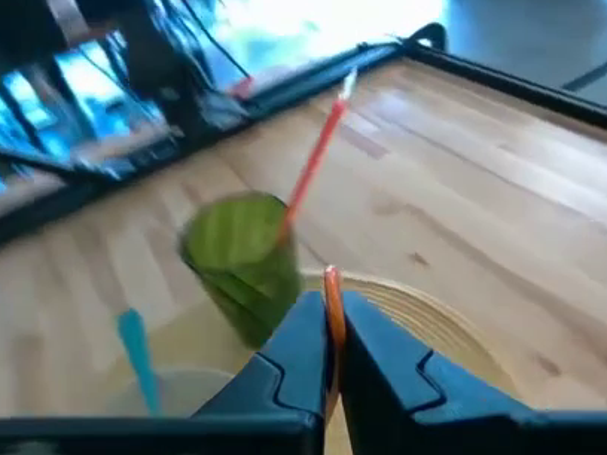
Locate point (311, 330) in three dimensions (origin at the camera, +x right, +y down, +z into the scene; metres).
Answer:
(0.001, 0.018, 0.083)

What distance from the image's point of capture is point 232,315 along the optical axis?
1.213ft

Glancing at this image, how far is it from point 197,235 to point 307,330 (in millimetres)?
302

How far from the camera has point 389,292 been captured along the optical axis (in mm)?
430

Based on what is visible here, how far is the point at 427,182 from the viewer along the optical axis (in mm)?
538

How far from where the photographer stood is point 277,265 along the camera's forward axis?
1.104ft

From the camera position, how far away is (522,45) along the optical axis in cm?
253.7

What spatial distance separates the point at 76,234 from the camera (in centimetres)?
60.9

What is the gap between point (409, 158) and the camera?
578 mm

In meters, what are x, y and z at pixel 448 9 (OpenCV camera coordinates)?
(0.913, -1.372, 3.075)

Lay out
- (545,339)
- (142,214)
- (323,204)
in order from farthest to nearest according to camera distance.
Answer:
(142,214), (323,204), (545,339)

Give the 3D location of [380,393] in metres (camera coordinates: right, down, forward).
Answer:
(0.011, 0.025, 0.072)

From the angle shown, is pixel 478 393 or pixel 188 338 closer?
pixel 478 393

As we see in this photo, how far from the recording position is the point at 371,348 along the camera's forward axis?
0.255 feet

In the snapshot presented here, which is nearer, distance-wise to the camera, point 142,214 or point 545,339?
point 545,339

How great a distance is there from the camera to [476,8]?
300.8 centimetres

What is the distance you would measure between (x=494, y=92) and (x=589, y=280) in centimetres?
33.0

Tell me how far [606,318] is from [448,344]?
0.394 ft

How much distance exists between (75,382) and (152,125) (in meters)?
0.45

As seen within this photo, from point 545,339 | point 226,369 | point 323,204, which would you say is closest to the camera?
point 545,339

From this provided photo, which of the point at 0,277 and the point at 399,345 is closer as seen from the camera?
the point at 399,345

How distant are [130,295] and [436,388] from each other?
19.00 inches

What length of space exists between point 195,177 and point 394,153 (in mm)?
262
